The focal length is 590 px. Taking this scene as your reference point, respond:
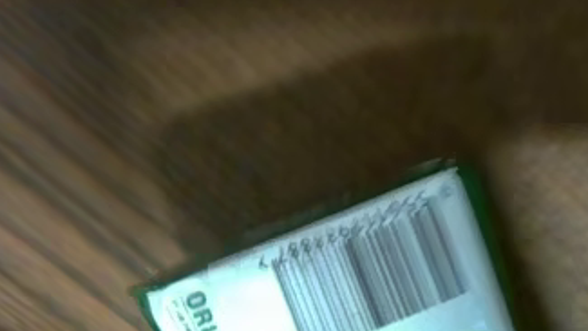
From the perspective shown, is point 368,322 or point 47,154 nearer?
point 368,322

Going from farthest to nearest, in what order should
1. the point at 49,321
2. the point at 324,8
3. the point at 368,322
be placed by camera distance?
the point at 49,321 > the point at 324,8 > the point at 368,322

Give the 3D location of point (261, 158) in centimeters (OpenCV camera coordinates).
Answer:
(-0.6, -0.1, 11.3)

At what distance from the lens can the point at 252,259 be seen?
0.089 m

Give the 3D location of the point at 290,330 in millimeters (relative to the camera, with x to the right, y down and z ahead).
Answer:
(0, 25, 87)

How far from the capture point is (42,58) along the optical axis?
4.58 inches

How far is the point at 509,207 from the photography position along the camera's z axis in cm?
10.6

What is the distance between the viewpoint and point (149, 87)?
0.114 meters

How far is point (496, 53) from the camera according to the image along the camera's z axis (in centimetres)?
10.1

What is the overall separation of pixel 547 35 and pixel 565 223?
3.5cm

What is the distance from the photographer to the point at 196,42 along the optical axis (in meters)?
0.111

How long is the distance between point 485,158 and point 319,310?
0.142 ft

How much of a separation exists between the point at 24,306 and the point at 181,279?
53 millimetres

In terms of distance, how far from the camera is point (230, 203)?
11.5cm

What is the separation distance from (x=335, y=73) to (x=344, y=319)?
0.045 m

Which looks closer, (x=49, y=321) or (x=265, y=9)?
(x=265, y=9)

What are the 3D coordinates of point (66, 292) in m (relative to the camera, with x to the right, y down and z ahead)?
(-0.045, 0.026, 0.125)

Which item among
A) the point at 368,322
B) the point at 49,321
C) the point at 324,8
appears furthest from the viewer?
the point at 49,321

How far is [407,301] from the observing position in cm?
8.4

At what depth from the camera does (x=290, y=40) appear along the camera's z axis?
10.8 centimetres

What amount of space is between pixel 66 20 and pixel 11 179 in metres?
0.033

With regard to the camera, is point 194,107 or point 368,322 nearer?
point 368,322
